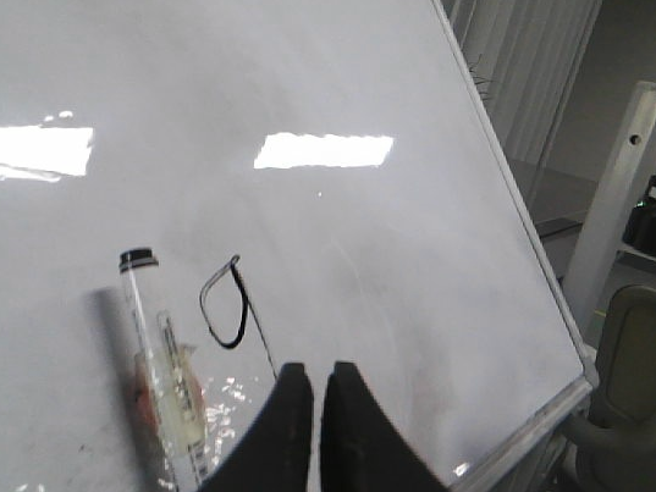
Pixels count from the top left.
Depth of the office chair located at (651, 419) from the viewer in cm? Roughly is fine.
105

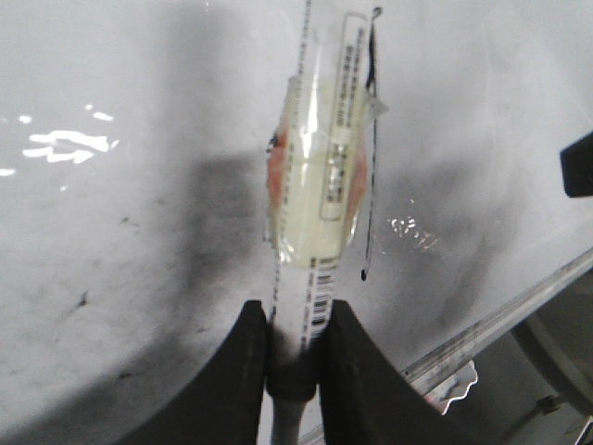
Depth of the marker located at (321, 184) from the viewer in cm? Roughly is fine.
9

